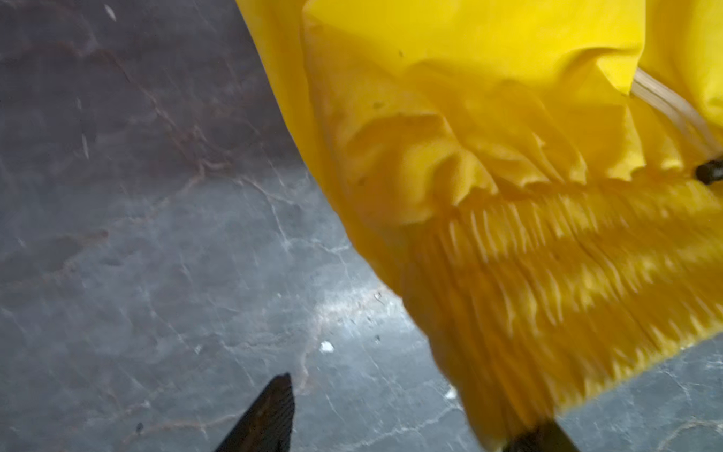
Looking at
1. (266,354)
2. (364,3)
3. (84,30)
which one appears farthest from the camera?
(266,354)

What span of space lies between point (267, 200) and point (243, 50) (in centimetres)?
6.8

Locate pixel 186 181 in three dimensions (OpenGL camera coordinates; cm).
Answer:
(-8.4, 2.2, -18.4)

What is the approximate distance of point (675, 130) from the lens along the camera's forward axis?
146mm

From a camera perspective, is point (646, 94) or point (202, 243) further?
point (202, 243)

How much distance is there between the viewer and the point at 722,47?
0.460ft

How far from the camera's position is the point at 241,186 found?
0.608ft

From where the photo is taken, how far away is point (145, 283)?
0.642 ft

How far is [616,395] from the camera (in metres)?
0.227

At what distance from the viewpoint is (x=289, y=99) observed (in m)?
0.169

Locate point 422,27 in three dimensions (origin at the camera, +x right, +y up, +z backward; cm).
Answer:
(2.5, 7.5, -13.8)

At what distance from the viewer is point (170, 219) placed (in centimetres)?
18.8

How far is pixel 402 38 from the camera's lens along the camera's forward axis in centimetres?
13.7

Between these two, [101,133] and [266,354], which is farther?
[266,354]

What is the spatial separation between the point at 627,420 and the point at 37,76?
0.370 m

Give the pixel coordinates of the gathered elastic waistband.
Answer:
(580,291)

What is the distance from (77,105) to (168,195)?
53mm

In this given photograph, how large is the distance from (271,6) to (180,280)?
132mm
